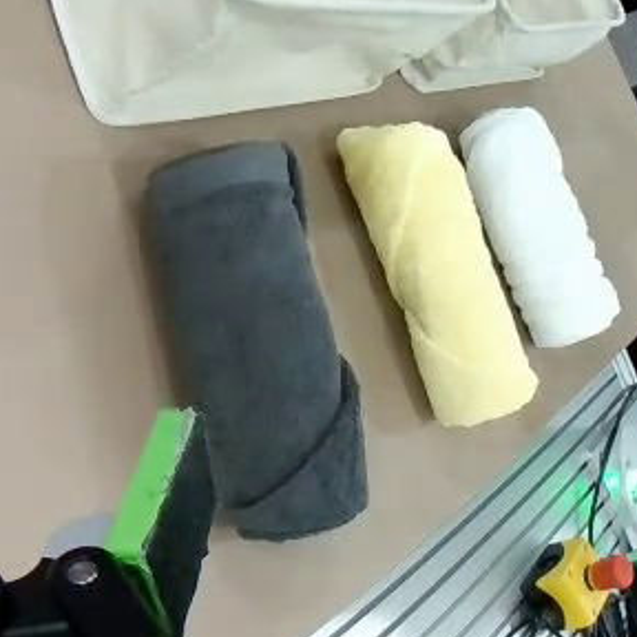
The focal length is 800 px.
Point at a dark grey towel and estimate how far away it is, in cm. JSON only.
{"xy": [268, 377], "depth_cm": 38.4}
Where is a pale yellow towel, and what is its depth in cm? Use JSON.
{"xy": [405, 173], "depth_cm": 54.7}
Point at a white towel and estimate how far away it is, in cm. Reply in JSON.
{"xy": [538, 233], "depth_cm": 66.1}
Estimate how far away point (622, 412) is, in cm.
107.9
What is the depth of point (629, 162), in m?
1.045
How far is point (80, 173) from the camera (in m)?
0.414
